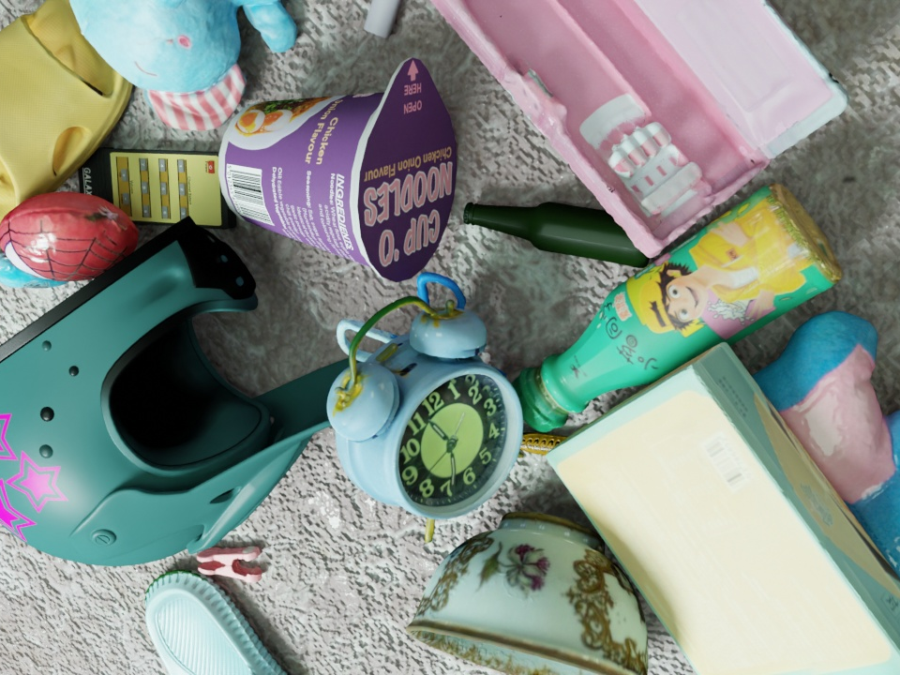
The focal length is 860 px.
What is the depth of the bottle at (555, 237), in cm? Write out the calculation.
Endpoints: (463, 220), (641, 252)
Actual size ≈ 11.7 cm
Apparent size = √((641 - 463)² + (252 - 220)²) = 181 px
Distance = focal length · actual size / apparent size = 860 · 11.7 / 181 = 55.6 cm
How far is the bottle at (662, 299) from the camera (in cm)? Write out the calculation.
Endpoints: (518, 399), (818, 226)
Actual size ≈ 21.4 cm
Apparent size = √((818 - 518)² + (399 - 226)²) = 346 px
Distance = focal length · actual size / apparent size = 860 · 21.4 / 346 = 53.2 cm
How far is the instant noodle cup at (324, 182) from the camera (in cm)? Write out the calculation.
Endpoints: (219, 169), (457, 169)
Actual size ≈ 15.5 cm
Apparent size = 457 - 219 = 238 px
Distance = focal length · actual size / apparent size = 860 · 15.5 / 238 = 56.0 cm
